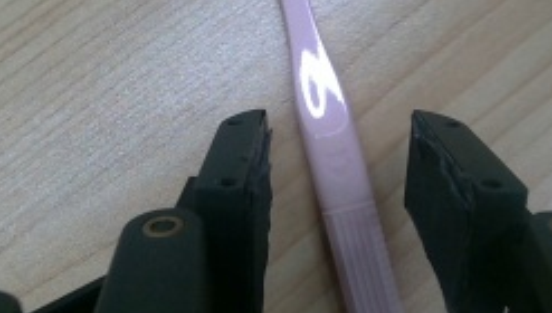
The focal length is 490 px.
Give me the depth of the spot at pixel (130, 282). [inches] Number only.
2.5
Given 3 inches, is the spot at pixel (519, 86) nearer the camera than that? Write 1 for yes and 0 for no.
0
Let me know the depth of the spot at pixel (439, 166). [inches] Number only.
3.3
